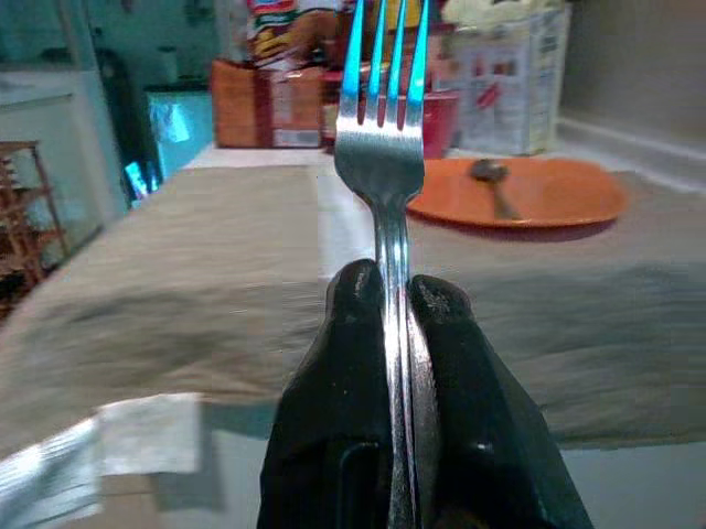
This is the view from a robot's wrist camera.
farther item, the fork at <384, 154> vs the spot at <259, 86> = The spot at <259, 86>
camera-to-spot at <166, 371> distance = 30.0 centimetres
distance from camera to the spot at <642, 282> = 30.9 centimetres
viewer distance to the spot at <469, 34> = 58.6 centimetres
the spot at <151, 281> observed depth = 27.8 centimetres
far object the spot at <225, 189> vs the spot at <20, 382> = The spot at <225, 189>
